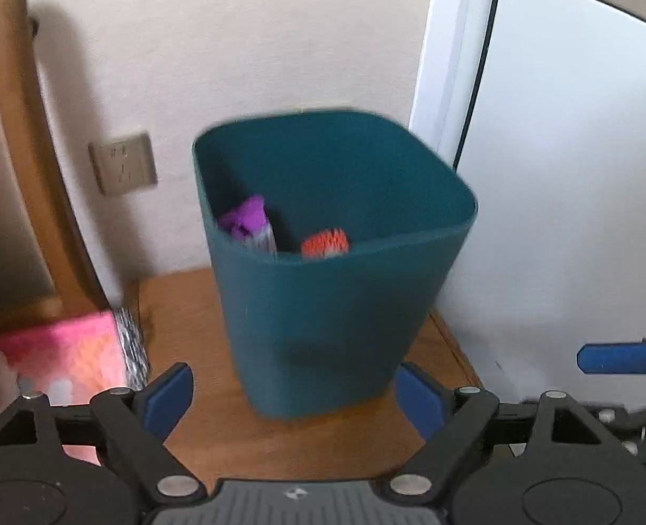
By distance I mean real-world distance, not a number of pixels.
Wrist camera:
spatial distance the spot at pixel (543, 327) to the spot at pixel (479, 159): 11 inches
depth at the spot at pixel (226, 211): 17 inches
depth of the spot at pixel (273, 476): 16 inches
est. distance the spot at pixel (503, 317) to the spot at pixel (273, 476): 16 inches
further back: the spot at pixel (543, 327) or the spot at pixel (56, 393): The spot at pixel (543, 327)
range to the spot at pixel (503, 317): 23 inches
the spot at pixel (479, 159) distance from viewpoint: 22 inches
